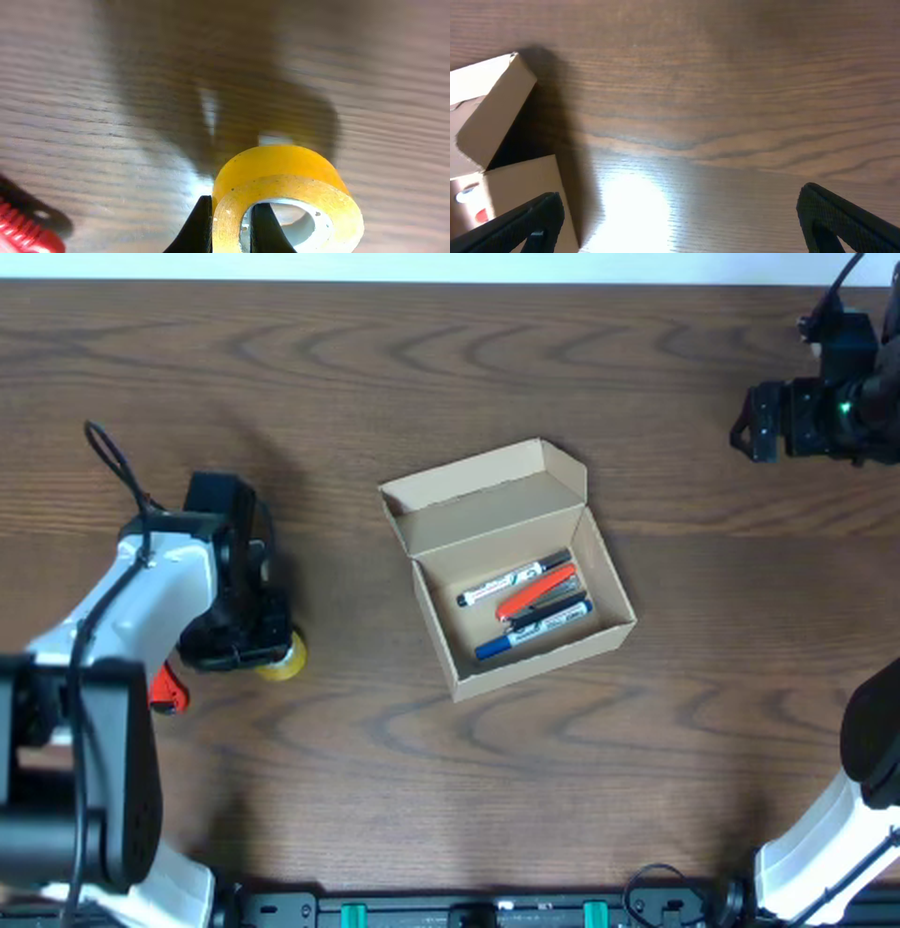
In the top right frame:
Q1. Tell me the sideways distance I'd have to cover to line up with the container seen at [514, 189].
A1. left 6 inches

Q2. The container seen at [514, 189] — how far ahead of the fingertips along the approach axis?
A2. 4 inches

